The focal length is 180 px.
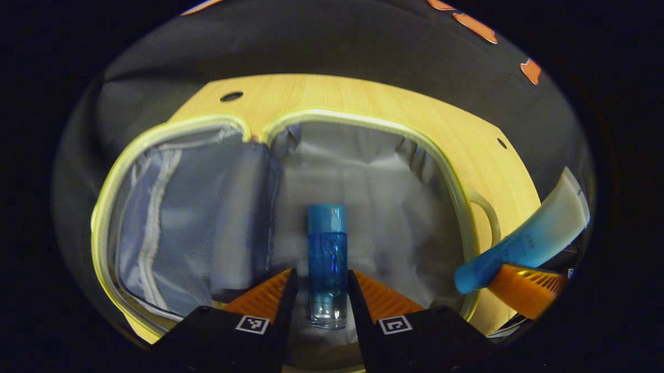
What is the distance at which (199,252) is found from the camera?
0.125 metres

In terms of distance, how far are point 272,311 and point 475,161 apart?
0.484m

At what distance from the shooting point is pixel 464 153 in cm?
33.4

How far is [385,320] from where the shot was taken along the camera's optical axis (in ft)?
0.204

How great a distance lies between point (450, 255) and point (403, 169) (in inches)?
5.84

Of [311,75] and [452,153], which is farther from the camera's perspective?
[311,75]

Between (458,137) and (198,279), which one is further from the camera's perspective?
(458,137)

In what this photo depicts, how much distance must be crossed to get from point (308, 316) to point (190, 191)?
0.198 metres

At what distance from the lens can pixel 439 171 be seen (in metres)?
0.195

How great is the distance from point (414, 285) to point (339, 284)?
9.8cm

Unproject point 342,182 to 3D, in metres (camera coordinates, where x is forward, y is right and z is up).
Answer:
(0.234, 0.013, 0.005)

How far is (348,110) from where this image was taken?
348 mm

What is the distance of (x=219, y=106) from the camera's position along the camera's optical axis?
0.317 metres

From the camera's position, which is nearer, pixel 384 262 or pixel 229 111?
pixel 384 262

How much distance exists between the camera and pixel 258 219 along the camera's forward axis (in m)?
0.138

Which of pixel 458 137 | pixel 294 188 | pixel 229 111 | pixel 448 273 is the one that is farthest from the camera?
pixel 458 137

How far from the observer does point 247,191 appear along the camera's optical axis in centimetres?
13.9

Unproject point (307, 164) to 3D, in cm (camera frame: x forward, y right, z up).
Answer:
(24.1, -3.3, 3.3)

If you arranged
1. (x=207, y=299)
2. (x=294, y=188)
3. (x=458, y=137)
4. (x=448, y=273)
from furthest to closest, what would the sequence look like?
(x=458, y=137)
(x=294, y=188)
(x=448, y=273)
(x=207, y=299)

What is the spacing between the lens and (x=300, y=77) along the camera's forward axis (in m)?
0.410

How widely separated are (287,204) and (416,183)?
172 mm

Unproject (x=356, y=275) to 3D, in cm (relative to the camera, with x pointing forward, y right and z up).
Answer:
(12.6, 2.0, -8.0)

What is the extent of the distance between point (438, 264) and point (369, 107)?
1.192ft
